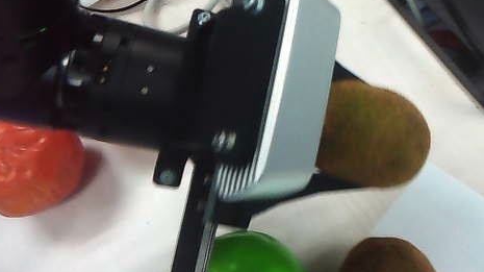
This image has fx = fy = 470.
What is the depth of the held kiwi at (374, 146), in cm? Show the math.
Physical size ≈ 4.8 cm
Opposite edges: (367, 185), (386, 88)
Apparent size = √((386 − 367)² + (185 − 88)²) = 99 px
Depth = focal length × physical size / apparent size = 470 × 4.8 / 99 = 22.8 cm
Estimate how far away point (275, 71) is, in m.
0.14
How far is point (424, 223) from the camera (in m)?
0.31
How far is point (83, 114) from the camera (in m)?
0.20
